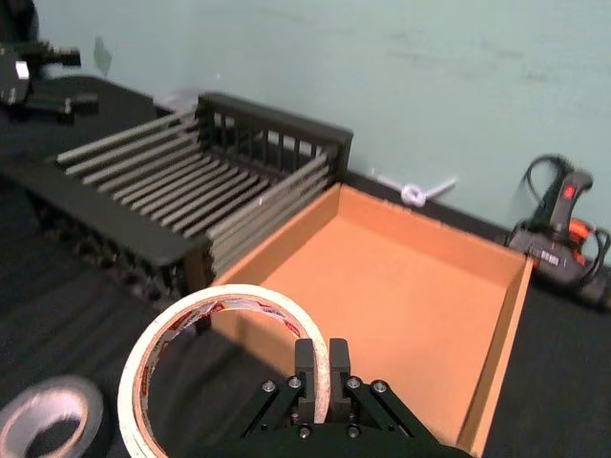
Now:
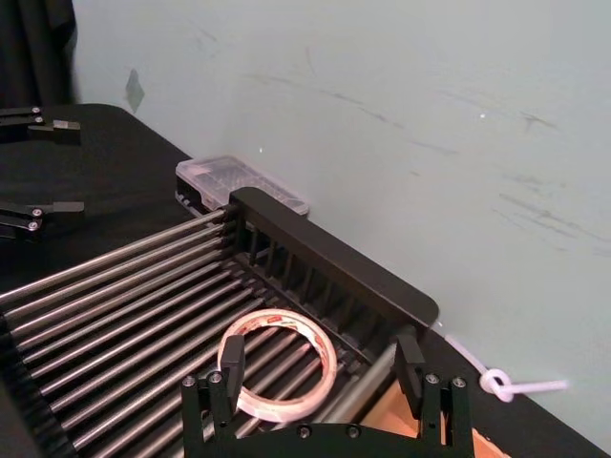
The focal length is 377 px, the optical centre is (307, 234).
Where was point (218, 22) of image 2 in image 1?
out of view
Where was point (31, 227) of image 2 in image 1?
[66, 111]
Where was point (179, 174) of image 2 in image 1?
[156, 104]
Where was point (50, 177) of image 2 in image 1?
[51, 127]
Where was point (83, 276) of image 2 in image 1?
[103, 151]
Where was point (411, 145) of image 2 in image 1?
[322, 33]
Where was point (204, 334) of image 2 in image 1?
[198, 190]
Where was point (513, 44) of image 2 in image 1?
out of view
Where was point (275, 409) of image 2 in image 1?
hidden
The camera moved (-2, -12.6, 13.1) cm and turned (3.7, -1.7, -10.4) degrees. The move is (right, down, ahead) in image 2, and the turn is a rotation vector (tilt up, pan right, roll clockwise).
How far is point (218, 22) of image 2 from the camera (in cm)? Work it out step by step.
In image 1: out of view, so can't triangulate
Depth by eye: about 46.4 cm
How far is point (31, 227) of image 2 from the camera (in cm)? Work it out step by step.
In image 1: (66, 111)
Lens distortion: small
With the camera's turn undone = (66, 111) rotated by (-3.7, 1.7, 10.4) degrees = (109, 101)
Parallax in y = 101 - 227 = -126 px
Pixels from centre = 101 - 234 = -133 px
Depth = (focal length * move down - pixels from centre * move ahead) / parallax = (377 * (-12.6) - (-133) * 13.1) / (-126) = (-4750.2 - (-1742.3)) / (-126) = -3007.9 / (-126) = 23.9 cm
